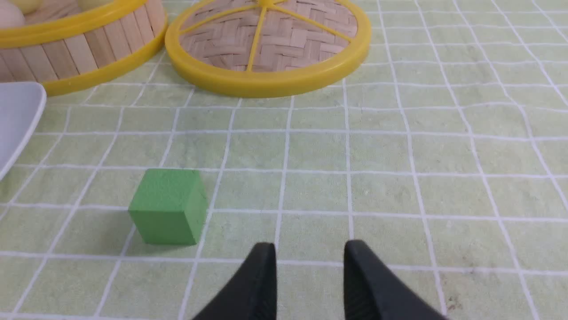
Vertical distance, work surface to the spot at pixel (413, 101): 0.0 centimeters.
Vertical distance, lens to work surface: 21.8 centimeters.
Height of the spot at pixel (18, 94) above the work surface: 2.4 centimeters.
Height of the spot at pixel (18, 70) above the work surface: 3.2 centimeters.
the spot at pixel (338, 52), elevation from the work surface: 1.7 centimeters.
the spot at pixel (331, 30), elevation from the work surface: 2.4 centimeters.
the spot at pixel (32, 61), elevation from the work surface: 3.8 centimeters.
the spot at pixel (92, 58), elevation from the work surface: 2.6 centimeters.
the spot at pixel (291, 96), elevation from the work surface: 0.0 centimeters.
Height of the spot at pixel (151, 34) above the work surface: 1.9 centimeters.
